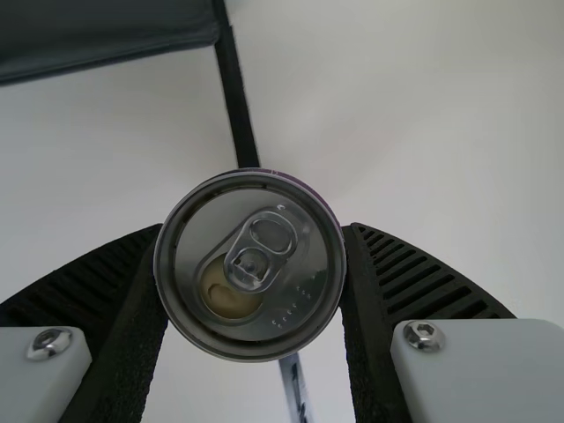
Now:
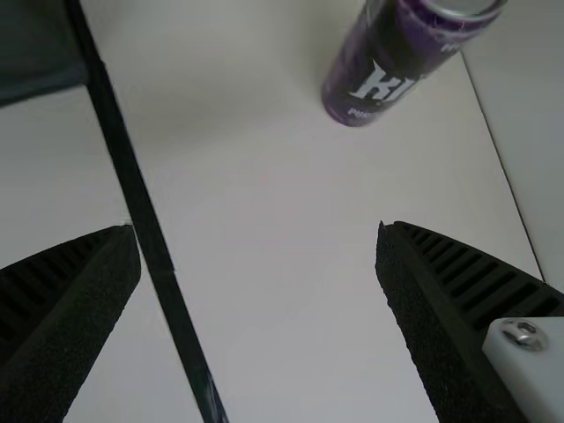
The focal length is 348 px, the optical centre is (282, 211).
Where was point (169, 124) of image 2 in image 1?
[283, 88]
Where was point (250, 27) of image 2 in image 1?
[370, 5]
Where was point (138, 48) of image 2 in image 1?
[265, 13]
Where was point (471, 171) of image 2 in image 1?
out of view
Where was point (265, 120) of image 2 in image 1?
[372, 96]
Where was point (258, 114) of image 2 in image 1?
[366, 89]
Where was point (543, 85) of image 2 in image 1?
out of view
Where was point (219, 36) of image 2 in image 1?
[340, 11]
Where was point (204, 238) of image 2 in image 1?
hidden
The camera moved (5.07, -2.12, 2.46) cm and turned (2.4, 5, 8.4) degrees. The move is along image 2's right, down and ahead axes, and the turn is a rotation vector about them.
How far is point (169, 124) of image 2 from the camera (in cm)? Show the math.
Same point in image 1: (283, 88)
Lens distortion: small
With the camera's turn undone = (283, 88) rotated by (-2.4, -5, -8.4) degrees = (236, 107)
Parallax in x = 236 − 169 = 67 px
Pixels from centre = 236 − 282 = -46 px
Depth = (focal length × move right − pixels from centre × move ahead) / parallax = (348 × 5.07 − (-46) × 2.46) / 67 = (1764.36 − (-113.16)) / 67 = 1877.52 / 67 = 28.0 cm
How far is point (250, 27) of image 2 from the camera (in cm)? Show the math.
Same point in image 1: (370, 5)
Lens distortion: small
With the camera's turn undone = (370, 5) rotated by (-2.4, -5, -8.4) degrees = (308, 19)
Parallax in x = 308 − 250 = 58 px
Pixels from centre = 308 − 282 = 26 px
Depth = (focal length × move right − pixels from centre × move ahead) / parallax = (348 × 5.07 − 26 × 2.46) / 58 = (1764.36 − 63.96) / 58 = 1700.4 / 58 = 29.3 cm
